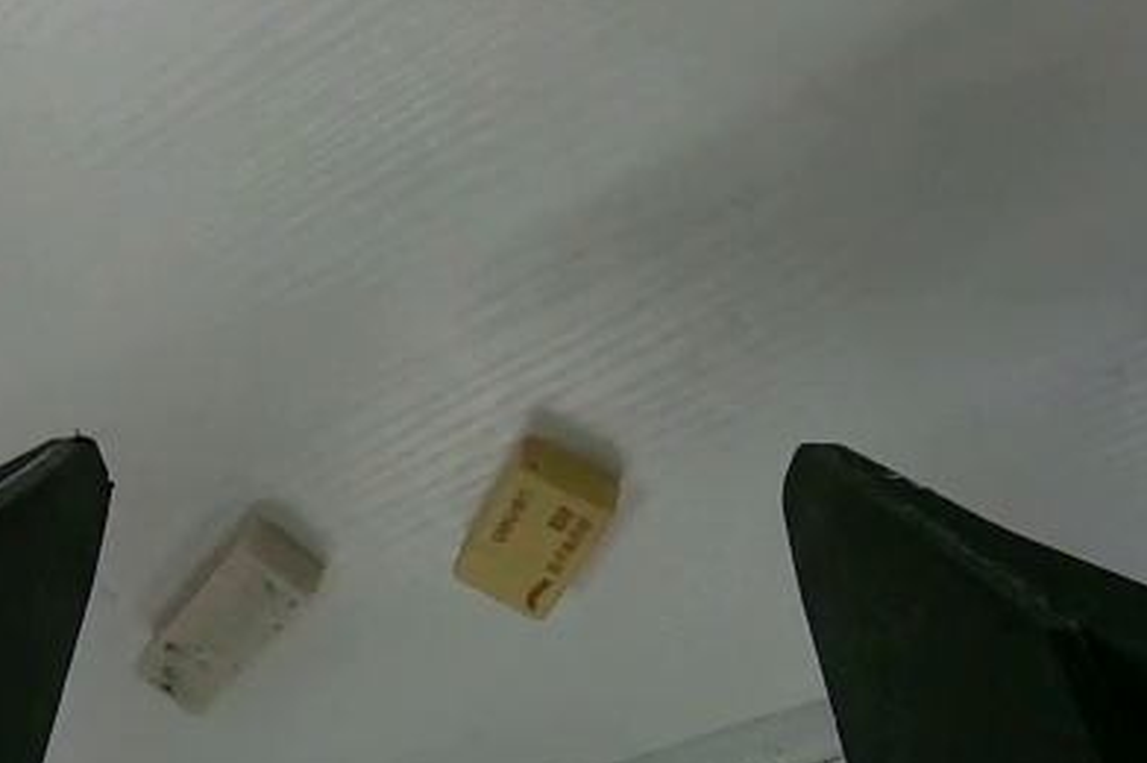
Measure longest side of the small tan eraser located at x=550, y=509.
1.4 inches

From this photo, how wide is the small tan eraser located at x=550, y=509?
0.9 inches

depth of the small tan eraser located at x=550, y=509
8.8 inches

